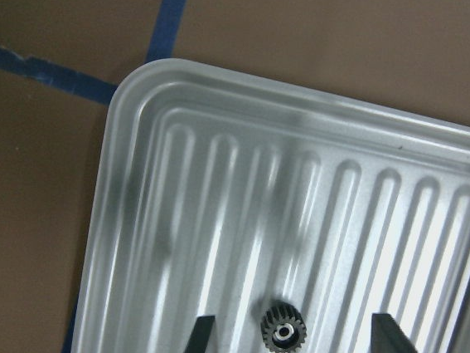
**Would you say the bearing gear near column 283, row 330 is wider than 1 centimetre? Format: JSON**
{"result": true}

